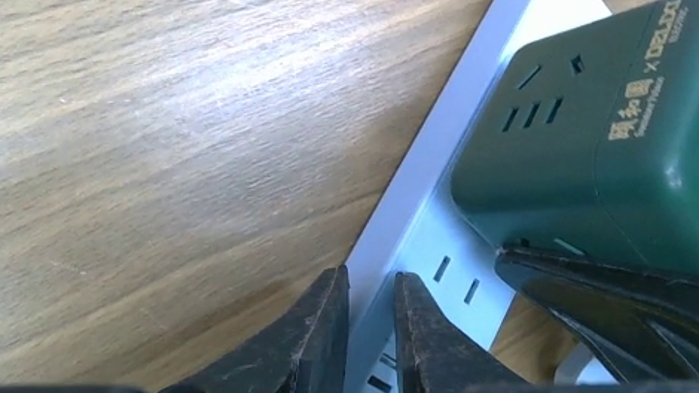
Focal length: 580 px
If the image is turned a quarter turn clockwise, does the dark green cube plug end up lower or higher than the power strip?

Lower

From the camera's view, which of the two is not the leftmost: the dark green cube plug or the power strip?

The dark green cube plug

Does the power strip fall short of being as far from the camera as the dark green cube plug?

No

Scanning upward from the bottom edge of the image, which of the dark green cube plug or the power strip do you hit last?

The dark green cube plug

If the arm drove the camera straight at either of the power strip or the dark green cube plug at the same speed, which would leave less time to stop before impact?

The dark green cube plug

